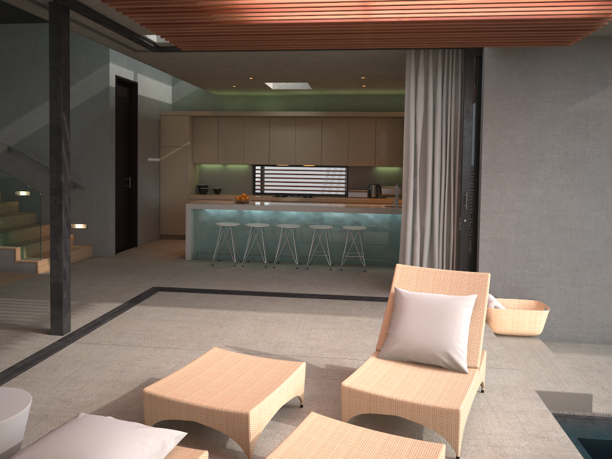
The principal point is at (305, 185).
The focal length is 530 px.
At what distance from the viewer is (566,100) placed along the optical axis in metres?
5.61

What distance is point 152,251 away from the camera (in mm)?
9199

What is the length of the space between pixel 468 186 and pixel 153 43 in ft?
13.1

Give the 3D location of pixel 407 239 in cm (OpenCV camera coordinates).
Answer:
(120, 65, 625)

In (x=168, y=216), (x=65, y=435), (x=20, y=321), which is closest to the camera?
(x=65, y=435)

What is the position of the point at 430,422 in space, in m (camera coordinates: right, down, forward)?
(0.68, 1.31, 2.91)

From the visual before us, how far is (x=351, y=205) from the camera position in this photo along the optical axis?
8485 mm

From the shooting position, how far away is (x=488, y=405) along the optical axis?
3524 millimetres

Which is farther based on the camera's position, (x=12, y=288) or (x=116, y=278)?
(x=116, y=278)

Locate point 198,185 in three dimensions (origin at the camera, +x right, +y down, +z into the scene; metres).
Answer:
(-2.22, 0.01, 10.91)

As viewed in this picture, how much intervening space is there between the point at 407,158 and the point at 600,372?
9.55 ft

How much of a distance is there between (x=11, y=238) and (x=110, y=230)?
5.13 feet

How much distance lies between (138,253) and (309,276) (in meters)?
3.29

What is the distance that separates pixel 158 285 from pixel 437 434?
444 cm

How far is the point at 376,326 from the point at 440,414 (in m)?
2.34

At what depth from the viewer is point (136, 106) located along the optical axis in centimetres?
949

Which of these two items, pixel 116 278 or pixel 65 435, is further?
pixel 116 278

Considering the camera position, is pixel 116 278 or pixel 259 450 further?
pixel 116 278

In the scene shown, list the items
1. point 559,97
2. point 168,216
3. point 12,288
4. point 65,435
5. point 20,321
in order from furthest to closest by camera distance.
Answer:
point 168,216 → point 12,288 → point 559,97 → point 20,321 → point 65,435

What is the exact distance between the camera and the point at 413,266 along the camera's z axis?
4035 mm

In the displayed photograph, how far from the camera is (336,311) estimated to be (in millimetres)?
5696

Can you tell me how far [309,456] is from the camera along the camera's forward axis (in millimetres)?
2385

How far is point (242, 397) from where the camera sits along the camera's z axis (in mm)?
2960
